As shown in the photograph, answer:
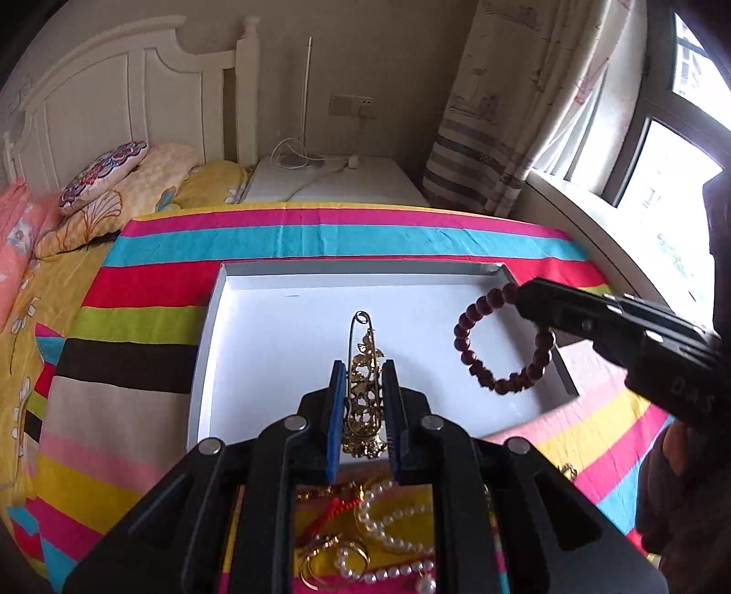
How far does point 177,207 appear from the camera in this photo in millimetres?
640

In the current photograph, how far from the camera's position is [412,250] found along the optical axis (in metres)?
0.331

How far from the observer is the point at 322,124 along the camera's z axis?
2.846ft

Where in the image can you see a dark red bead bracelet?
(502, 338)

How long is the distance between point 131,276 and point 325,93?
0.889m

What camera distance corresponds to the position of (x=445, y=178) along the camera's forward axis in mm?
768

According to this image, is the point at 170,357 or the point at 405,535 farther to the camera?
the point at 170,357

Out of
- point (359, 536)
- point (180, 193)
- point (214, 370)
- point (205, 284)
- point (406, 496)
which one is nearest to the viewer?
point (359, 536)

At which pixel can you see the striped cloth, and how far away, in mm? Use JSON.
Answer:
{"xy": [319, 238], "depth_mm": 323}

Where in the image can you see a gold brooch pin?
[364, 365]

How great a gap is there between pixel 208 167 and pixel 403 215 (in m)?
0.778

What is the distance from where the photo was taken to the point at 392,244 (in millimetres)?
334

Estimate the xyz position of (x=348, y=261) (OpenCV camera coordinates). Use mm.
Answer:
(-15, -36, 253)

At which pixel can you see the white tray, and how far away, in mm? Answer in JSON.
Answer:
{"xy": [256, 329], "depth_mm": 220}

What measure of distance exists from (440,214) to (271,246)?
257 mm

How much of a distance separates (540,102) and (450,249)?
480mm

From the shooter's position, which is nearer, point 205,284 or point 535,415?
point 535,415

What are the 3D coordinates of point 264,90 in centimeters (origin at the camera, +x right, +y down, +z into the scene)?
(-34.3, -72.2, 72.6)

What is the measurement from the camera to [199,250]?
28.3cm

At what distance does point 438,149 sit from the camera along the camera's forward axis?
0.757 meters

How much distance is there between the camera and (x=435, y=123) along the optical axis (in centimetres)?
92.1
